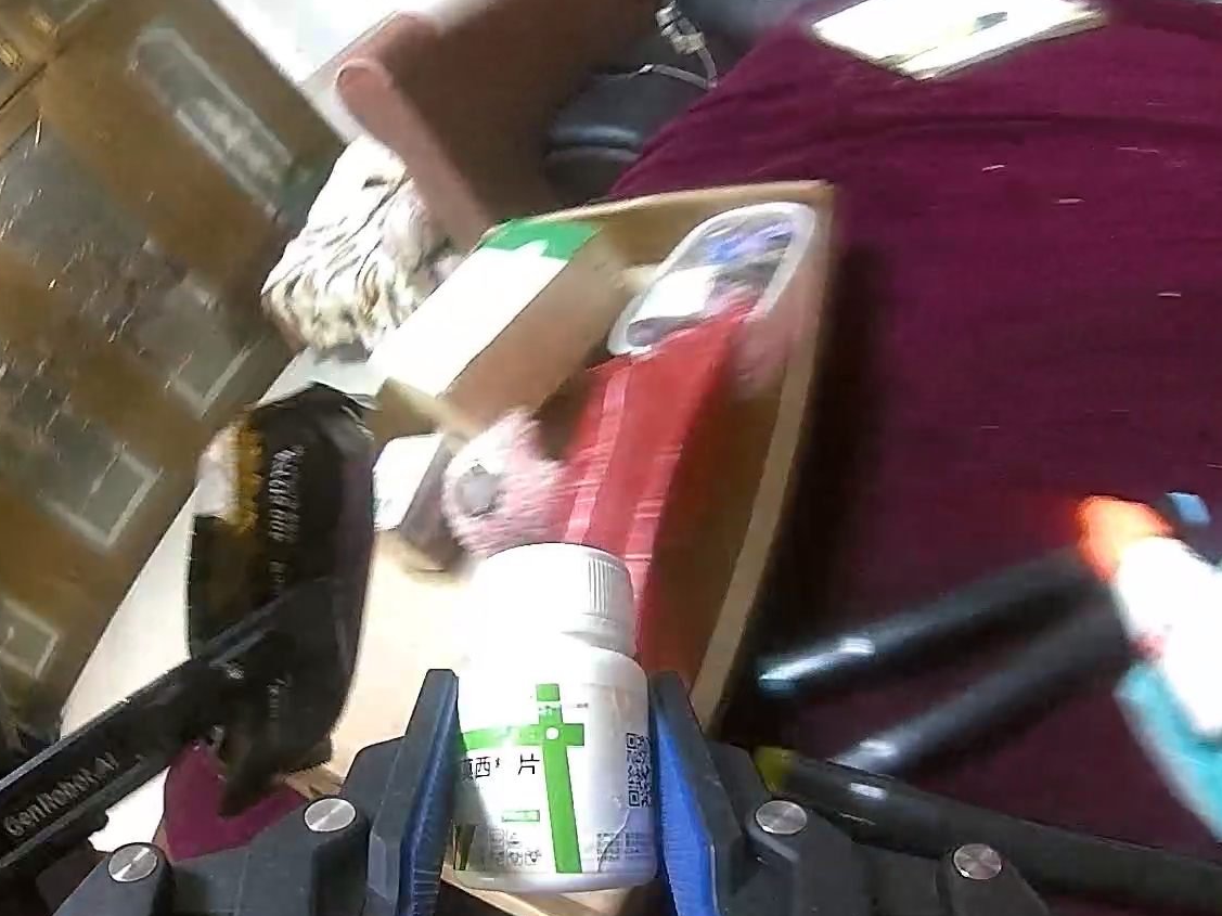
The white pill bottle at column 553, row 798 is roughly 30 mm across.
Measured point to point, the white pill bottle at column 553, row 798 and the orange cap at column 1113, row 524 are 155 mm apart.
